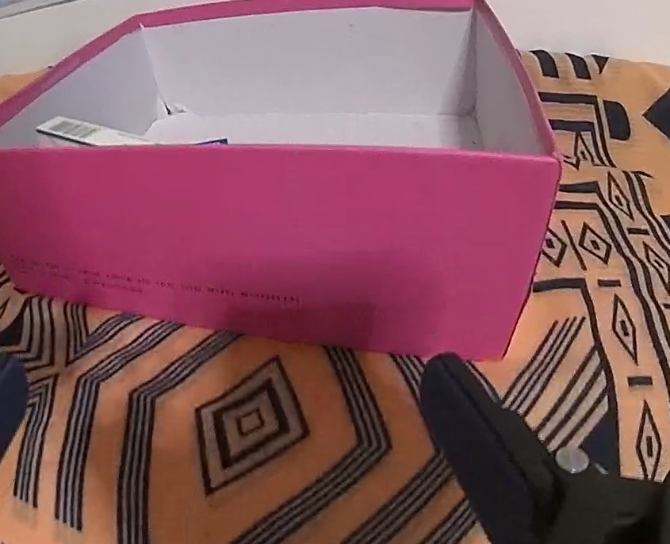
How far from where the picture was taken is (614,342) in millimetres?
215

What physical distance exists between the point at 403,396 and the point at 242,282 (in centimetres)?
8.7

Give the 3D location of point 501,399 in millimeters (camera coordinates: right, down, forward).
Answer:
(75, 56, 201)

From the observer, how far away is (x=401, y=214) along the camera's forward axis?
0.560ft

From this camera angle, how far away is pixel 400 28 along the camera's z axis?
1.114ft

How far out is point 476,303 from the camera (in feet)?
0.64

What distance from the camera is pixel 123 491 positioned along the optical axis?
171 mm

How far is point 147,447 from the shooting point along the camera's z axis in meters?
0.19

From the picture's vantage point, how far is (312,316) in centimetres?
21.8

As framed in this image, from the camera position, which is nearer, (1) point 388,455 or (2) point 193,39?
(1) point 388,455

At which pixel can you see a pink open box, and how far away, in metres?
[266,234], 0.189 metres

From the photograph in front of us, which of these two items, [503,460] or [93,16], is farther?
[93,16]

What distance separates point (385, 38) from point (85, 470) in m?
0.35

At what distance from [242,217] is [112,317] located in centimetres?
11.4

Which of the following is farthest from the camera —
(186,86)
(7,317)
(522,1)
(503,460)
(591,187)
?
(186,86)

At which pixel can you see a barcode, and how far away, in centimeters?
(83,132), 21.1 centimeters

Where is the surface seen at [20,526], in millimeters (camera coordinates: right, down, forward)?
(-121, 111, 151)

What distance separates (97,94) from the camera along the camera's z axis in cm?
32.7

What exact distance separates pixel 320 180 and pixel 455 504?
131mm
